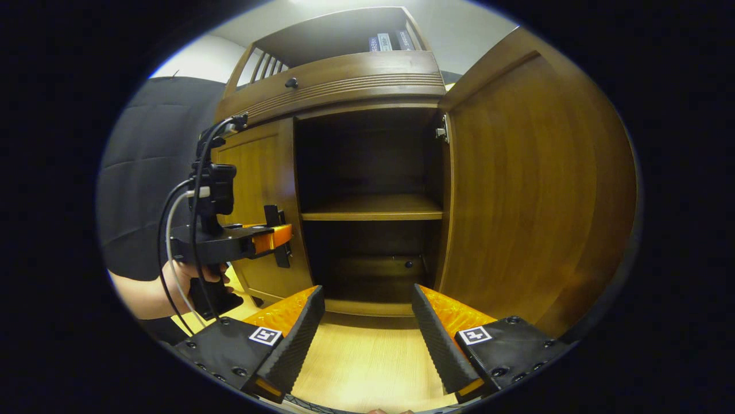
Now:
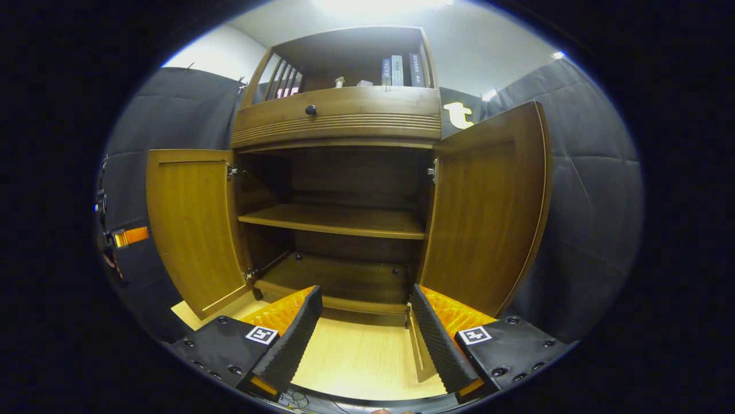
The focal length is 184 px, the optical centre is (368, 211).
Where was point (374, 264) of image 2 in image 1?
[385, 258]
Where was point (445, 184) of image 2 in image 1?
[462, 139]
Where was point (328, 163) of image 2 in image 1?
[323, 149]
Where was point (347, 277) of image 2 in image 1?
[355, 275]
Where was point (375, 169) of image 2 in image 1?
[376, 151]
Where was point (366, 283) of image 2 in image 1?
[377, 281]
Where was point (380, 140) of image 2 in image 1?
[373, 103]
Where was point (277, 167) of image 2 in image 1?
hidden
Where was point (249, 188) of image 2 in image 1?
hidden
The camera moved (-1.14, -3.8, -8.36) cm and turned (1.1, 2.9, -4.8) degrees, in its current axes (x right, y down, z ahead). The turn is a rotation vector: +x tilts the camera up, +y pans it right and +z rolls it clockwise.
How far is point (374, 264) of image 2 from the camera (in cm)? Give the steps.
Same point in image 1: (385, 258)
Lens distortion: too large to triangulate
Estimated depth ≈ 74.3 cm
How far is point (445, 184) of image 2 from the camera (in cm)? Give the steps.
Same point in image 1: (462, 139)
Lens distortion: too large to triangulate
Estimated depth ≈ 29.0 cm
